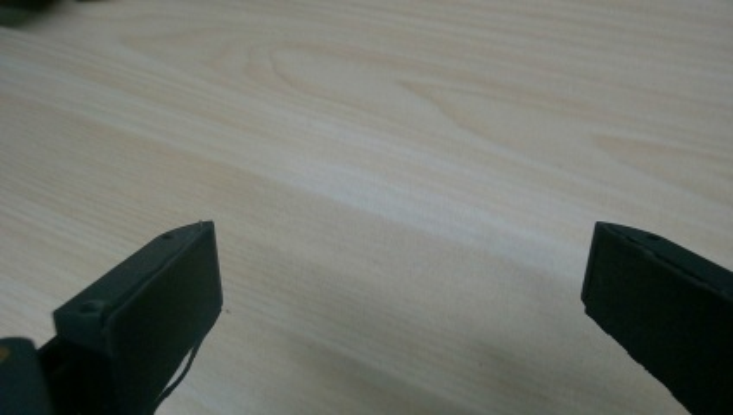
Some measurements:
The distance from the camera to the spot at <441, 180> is 152 mm.
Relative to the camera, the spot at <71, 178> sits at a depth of 163 mm.
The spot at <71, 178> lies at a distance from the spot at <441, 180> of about 159 mm.
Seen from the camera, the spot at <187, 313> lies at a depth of 73 mm.
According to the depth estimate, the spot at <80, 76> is 194 mm from the camera.
